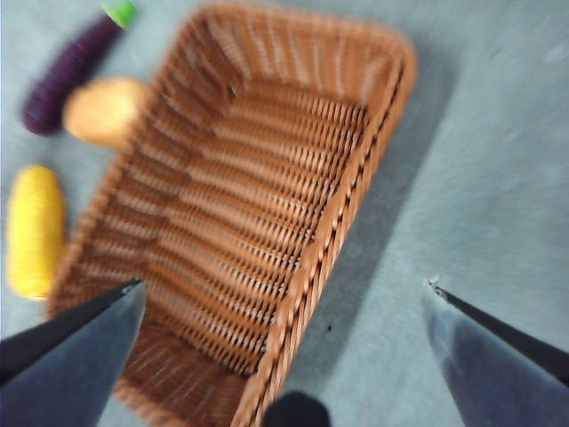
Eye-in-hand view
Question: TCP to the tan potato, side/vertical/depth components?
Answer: Left by 165 mm / up by 29 mm / forward by 246 mm

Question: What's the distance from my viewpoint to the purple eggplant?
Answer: 406 mm

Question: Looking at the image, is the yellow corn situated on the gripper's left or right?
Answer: Left

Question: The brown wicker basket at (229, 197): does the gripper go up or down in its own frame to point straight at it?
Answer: Down

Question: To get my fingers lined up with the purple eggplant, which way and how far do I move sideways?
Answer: Left by 212 mm

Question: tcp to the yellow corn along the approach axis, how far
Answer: 225 mm

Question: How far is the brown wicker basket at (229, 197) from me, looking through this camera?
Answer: 333 mm

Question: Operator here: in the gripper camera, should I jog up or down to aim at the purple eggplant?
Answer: Up

